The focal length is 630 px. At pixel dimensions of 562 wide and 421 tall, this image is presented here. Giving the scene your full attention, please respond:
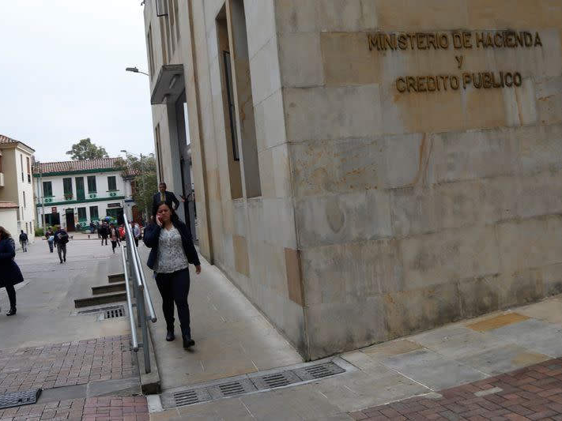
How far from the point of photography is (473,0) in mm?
7739

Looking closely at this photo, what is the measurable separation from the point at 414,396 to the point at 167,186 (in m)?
17.4

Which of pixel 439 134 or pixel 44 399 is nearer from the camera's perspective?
pixel 44 399

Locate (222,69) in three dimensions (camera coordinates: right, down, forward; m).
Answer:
(-0.98, -2.36, 10.58)

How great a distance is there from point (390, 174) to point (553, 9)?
324 cm

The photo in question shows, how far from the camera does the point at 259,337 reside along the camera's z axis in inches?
305

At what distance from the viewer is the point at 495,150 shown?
7.70 meters

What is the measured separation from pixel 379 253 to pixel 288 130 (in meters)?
1.73

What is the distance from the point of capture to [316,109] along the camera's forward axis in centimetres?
699

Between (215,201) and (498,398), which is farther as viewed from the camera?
(215,201)

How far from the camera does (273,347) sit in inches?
290

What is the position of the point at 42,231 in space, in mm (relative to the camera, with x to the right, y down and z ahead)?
(-25490, 2279, 67393)

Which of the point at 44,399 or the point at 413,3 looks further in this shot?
the point at 413,3

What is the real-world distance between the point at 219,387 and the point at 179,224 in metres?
2.17

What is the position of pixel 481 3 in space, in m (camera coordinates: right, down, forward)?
(2.48, -2.56, 7.78)

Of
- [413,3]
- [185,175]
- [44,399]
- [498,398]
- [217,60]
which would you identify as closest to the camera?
[498,398]

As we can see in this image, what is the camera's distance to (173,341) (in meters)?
7.74

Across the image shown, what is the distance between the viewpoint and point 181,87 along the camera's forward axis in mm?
16743

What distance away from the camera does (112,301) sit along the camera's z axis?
40.2ft

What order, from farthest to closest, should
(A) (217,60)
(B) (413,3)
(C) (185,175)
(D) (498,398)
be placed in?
(C) (185,175), (A) (217,60), (B) (413,3), (D) (498,398)

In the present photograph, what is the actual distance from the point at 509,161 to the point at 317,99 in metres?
2.60

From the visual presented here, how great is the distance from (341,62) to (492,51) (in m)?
2.08

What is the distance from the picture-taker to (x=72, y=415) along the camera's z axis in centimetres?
560
